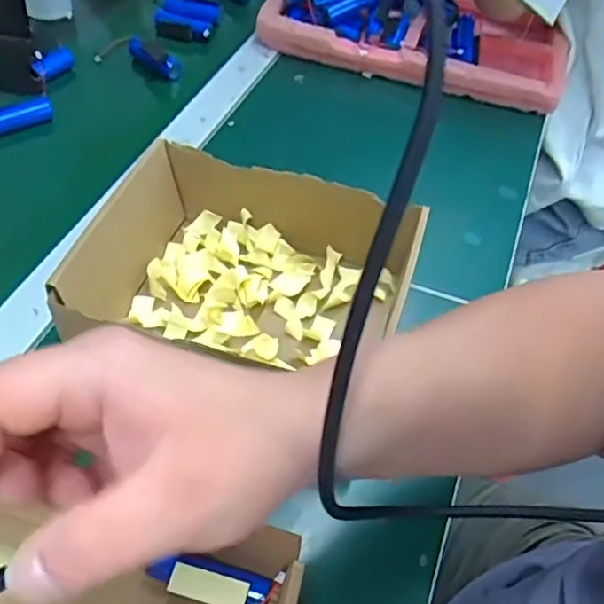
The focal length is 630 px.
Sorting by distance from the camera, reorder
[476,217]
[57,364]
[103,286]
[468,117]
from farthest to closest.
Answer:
[468,117]
[476,217]
[103,286]
[57,364]

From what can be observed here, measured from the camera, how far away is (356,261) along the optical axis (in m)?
0.499

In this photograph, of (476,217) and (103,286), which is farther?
(476,217)

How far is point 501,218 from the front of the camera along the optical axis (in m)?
0.567

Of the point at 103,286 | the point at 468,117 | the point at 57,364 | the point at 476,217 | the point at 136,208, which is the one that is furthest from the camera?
the point at 468,117

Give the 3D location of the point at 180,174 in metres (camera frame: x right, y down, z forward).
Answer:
(-0.094, -0.095, 0.495)

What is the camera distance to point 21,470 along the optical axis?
0.647 ft

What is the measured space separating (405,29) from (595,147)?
26.8 cm

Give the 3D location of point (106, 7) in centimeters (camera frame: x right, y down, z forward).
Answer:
(-34.9, -51.4, 119.3)

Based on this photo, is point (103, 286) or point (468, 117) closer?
point (103, 286)

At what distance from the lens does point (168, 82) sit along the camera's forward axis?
67.8 centimetres

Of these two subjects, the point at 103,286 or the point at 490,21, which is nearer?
the point at 103,286

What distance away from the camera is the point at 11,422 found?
0.571 feet

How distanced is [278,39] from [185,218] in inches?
11.55

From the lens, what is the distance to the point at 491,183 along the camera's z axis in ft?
1.940

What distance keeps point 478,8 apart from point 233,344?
494 mm

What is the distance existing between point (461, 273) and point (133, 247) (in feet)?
0.843

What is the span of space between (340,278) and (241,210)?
9.2 cm

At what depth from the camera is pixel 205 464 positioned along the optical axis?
6.72 inches

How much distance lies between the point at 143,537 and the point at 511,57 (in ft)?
2.338

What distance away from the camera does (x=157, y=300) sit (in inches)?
17.96

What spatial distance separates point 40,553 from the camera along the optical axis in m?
0.162

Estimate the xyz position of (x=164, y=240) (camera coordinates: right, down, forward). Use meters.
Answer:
(-0.107, -0.045, 0.492)
